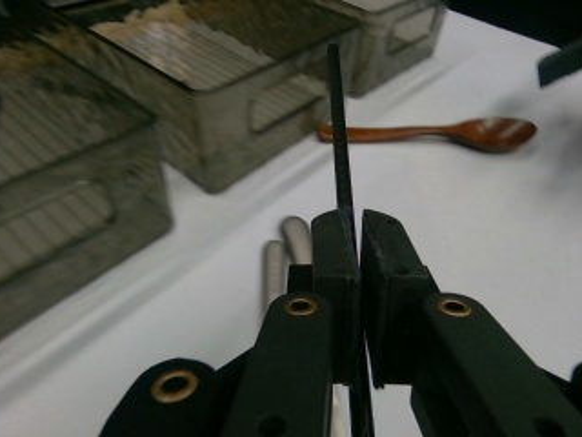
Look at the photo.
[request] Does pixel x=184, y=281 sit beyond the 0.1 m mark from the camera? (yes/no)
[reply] yes
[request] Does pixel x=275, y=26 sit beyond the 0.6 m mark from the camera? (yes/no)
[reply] no
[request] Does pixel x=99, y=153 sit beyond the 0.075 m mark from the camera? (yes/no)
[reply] yes
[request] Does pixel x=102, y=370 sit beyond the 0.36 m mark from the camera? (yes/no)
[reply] no
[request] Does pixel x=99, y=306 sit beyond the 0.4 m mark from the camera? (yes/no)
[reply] no
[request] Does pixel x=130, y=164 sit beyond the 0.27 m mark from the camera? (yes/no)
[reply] no
